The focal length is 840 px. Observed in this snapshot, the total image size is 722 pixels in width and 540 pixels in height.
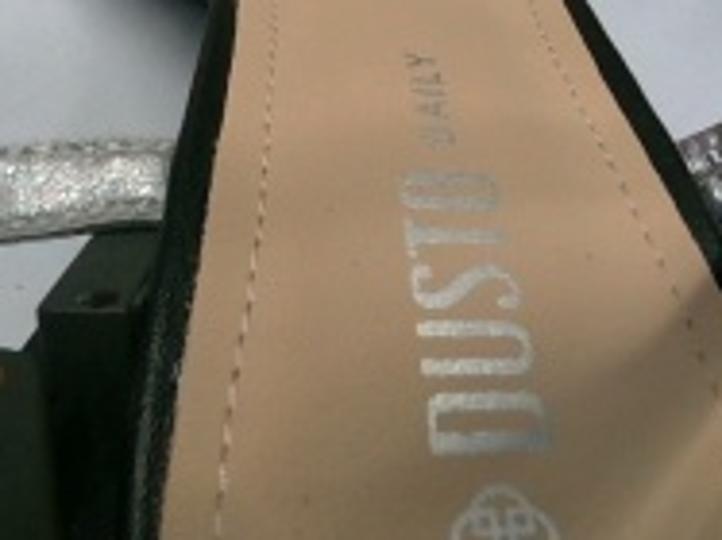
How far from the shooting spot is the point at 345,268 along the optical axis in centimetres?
7.7

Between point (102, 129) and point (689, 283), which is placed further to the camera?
point (102, 129)

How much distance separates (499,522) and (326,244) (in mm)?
30

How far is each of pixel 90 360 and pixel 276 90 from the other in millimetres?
36

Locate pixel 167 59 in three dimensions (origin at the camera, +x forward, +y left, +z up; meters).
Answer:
(0.144, 0.033, 0.036)

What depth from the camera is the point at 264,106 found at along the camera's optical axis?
0.296ft

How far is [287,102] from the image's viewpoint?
0.09m

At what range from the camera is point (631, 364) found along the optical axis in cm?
7.1

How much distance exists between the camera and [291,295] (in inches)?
2.93

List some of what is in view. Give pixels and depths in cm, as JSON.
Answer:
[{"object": "insole", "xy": [476, 341], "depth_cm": 7.2}]

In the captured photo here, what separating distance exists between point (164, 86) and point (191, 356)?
8.4cm

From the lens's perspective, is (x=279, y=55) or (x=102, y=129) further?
(x=102, y=129)

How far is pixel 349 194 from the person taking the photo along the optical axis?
0.271 feet

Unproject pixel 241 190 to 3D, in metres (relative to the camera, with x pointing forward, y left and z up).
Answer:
(0.082, 0.012, 0.008)

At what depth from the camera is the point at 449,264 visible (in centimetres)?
7.8

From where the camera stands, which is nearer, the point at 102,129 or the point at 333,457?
the point at 333,457

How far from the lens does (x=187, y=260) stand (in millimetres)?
77
